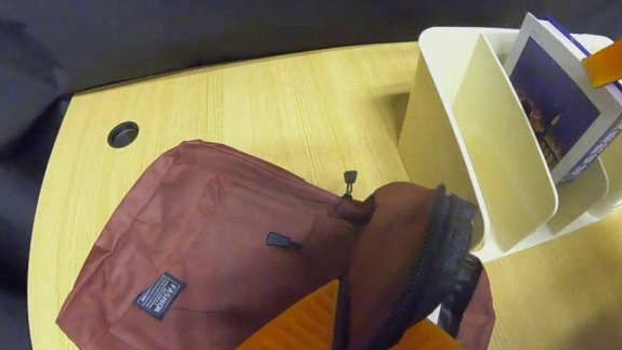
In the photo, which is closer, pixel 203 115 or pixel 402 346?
pixel 402 346

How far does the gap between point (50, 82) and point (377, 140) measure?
0.570 meters

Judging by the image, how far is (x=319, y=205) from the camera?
1.190ft

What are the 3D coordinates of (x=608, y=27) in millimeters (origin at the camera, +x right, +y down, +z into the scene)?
(711, -396, 529)

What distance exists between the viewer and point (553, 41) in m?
0.251

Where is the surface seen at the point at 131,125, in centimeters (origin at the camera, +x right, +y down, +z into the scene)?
(-28.7, -8.5, 49.4)

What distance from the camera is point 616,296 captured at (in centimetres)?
30.7

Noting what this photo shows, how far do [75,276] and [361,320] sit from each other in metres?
0.421

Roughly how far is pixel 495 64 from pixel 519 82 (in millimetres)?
38

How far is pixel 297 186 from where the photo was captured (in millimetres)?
367

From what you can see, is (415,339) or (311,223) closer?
(415,339)

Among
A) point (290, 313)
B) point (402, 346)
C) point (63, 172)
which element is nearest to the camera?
point (402, 346)

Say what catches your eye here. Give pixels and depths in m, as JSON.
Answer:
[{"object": "maroon schoolbag", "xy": [193, 264], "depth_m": 0.323}, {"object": "blue-covered book", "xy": [561, 102], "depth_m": 0.262}, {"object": "cream bookshelf", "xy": [476, 133], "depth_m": 0.399}]

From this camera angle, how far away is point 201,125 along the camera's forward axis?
49.2cm

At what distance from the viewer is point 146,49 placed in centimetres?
46.4

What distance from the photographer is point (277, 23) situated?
473 mm

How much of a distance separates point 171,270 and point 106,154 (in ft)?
0.876

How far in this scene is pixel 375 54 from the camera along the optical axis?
571mm
